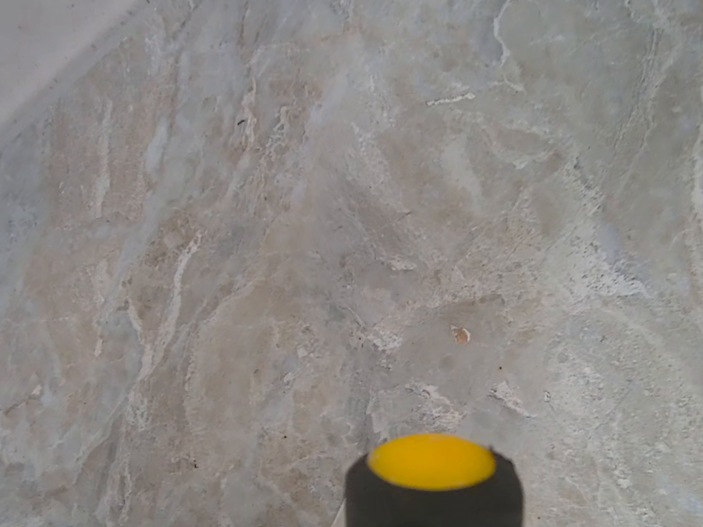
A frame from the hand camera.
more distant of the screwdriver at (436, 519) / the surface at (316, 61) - the surface at (316, 61)
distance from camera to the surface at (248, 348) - 12.7 inches
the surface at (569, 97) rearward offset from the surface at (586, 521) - 2.6 inches
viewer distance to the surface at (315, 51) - 14.3 inches
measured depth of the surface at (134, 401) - 13.5 inches
